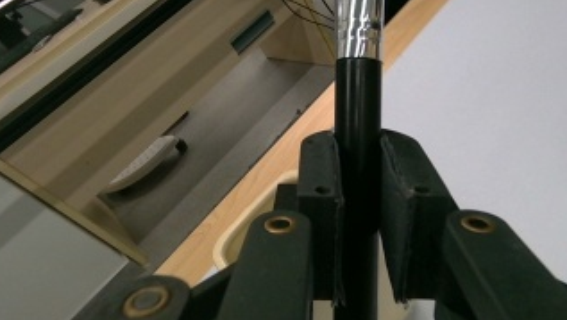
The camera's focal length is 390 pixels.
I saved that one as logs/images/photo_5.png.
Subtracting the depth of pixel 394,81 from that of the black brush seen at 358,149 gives -358mm.
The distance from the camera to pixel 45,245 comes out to 1301mm.
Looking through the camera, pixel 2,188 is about 1186mm away.
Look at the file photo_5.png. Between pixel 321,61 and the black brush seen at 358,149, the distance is 1863mm.
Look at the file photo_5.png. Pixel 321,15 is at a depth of 1674mm.
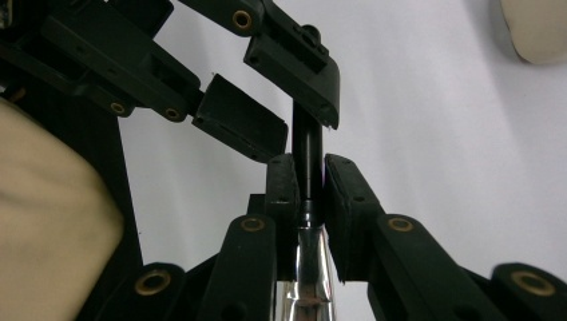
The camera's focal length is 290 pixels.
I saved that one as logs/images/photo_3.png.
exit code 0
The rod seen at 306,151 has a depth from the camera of 91mm.
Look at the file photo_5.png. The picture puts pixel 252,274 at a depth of 58mm.
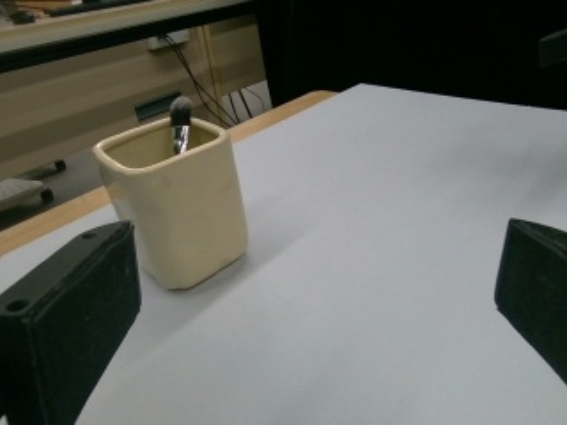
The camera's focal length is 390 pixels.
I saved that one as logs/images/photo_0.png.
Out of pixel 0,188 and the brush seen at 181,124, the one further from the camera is pixel 0,188.
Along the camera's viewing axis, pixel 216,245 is 292mm out.
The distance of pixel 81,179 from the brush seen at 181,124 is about 1883mm.
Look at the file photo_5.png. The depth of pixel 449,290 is 68mm.
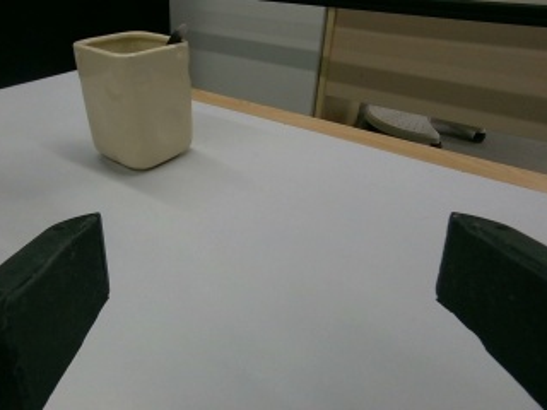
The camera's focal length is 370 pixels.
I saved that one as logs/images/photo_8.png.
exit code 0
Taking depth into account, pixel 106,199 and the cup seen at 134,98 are 87mm apart.
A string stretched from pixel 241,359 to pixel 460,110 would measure 1401mm.
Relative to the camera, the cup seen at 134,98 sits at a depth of 298mm.
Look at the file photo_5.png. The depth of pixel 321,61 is 1884mm.
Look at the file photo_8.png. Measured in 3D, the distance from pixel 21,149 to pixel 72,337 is 377mm.
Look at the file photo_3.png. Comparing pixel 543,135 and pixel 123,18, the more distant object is pixel 543,135.
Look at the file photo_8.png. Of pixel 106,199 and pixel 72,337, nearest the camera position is pixel 72,337.
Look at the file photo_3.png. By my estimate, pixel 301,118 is 92mm from the camera.
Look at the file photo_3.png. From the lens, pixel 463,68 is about 218mm away.
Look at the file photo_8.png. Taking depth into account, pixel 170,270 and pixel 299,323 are 90mm apart.
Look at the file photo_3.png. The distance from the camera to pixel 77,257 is 280mm.
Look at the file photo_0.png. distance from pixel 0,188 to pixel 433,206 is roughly 1918mm
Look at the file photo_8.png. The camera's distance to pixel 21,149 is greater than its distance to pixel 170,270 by 124mm.
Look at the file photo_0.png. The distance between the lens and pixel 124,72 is 1417mm.
